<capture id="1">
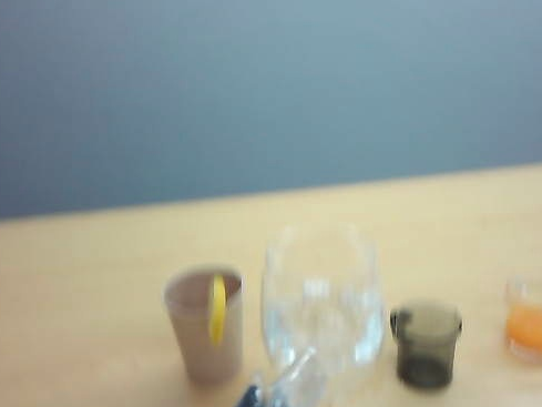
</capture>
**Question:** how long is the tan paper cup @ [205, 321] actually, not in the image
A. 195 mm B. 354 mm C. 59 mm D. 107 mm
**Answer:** D

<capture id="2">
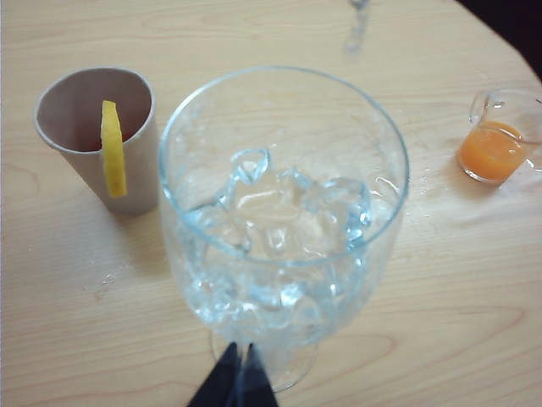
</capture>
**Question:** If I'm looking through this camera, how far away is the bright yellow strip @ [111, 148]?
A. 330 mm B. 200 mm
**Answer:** B

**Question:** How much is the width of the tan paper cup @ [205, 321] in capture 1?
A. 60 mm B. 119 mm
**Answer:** A

